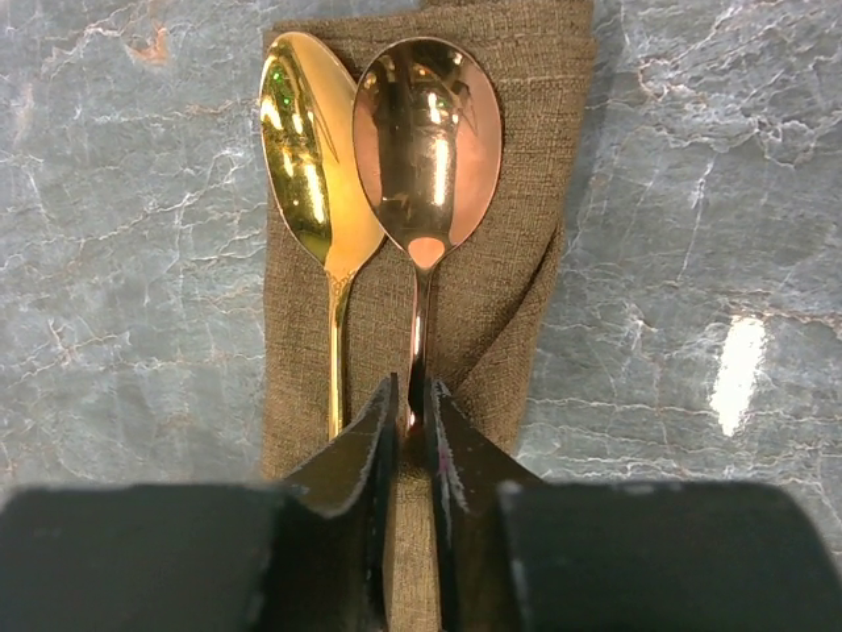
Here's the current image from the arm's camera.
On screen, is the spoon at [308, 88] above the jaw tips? yes
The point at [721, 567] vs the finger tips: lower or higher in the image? lower
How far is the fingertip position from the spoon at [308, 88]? 8.8 centimetres
